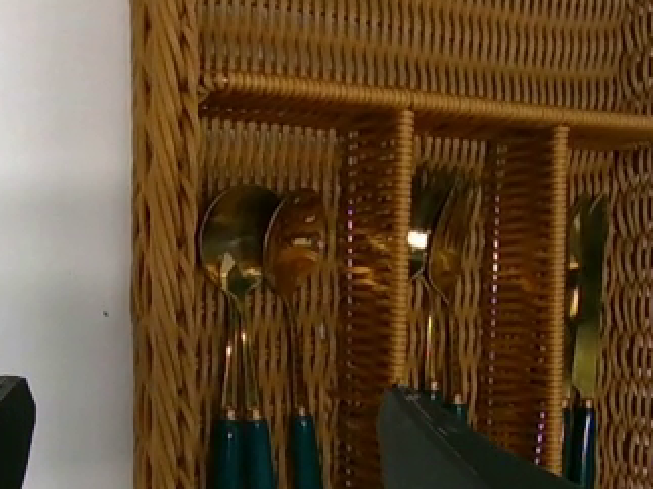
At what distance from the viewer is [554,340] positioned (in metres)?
0.370

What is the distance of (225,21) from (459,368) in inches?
7.98

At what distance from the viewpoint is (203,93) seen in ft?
0.964

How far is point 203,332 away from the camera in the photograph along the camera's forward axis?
0.340 metres

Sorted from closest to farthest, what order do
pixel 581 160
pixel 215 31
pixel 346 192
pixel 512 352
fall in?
1. pixel 215 31
2. pixel 346 192
3. pixel 512 352
4. pixel 581 160

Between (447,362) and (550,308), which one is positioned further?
(447,362)

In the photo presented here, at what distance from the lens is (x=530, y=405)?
0.383 m

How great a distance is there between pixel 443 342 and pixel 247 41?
17.4cm

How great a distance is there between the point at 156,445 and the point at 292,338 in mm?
95

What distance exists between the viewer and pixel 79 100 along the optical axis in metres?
0.321

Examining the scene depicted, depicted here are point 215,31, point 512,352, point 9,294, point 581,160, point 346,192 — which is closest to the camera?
point 9,294

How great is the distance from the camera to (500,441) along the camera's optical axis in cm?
40.0

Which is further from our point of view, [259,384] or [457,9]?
[457,9]

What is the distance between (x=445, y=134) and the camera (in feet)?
1.283

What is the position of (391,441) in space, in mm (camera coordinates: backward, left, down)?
(-141, -11, 35)

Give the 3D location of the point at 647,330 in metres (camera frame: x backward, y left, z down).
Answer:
(-0.440, -0.169, 0.046)

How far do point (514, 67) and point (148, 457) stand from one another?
0.267m

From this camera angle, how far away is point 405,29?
392 mm

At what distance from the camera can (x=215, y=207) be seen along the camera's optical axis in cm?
32.9

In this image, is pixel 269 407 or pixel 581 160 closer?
pixel 269 407

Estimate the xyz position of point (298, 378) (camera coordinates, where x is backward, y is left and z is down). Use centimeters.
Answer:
(-35.9, 1.3, 6.1)

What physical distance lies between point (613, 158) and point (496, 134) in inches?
4.06

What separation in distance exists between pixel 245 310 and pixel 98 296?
0.213 feet
